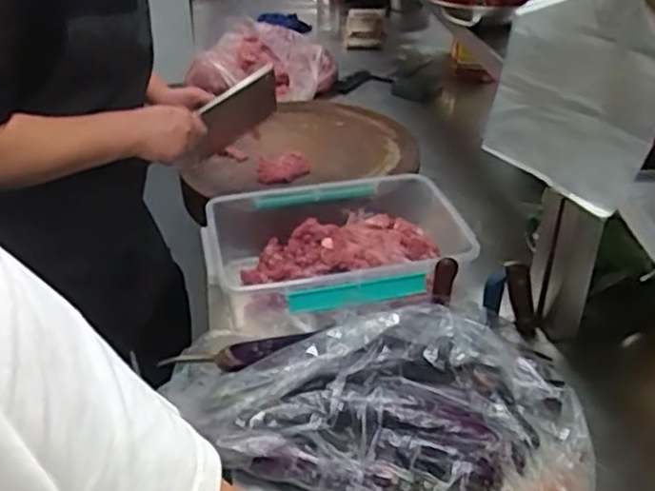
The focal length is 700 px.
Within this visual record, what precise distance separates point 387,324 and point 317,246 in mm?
215

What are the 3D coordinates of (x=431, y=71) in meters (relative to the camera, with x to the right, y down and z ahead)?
(0.300, -0.500, 2.025)

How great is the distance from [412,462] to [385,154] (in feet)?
2.363

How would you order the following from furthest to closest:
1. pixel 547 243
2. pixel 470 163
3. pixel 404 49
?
pixel 404 49 > pixel 470 163 > pixel 547 243

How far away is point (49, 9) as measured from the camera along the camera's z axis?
0.885 meters

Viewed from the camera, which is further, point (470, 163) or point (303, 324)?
point (470, 163)

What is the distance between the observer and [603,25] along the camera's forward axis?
0.768 meters

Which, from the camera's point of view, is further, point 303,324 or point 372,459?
point 303,324

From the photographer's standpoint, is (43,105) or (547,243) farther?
(547,243)

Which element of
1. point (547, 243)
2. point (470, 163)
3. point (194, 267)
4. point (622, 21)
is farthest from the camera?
point (194, 267)

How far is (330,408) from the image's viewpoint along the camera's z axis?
82.7cm

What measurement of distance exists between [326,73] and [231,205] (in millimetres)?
779

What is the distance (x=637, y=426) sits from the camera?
3.137 ft

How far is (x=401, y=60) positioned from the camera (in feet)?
7.172

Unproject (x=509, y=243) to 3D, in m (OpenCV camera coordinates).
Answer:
(0.323, -0.004, 1.255)

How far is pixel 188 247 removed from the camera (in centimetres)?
166.7

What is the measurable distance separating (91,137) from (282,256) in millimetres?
343

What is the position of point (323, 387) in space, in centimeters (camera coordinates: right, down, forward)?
(-0.5, 17.0, 83.3)

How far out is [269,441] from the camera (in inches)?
32.14

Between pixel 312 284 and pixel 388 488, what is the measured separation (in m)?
0.288

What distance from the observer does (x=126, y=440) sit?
302mm

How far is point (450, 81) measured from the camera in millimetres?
1908

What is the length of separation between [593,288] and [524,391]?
0.243 metres
